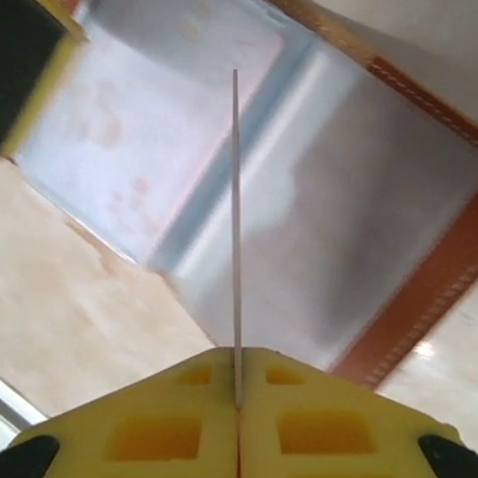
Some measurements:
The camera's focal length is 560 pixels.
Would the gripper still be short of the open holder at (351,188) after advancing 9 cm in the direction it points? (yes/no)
no
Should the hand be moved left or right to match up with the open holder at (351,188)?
right
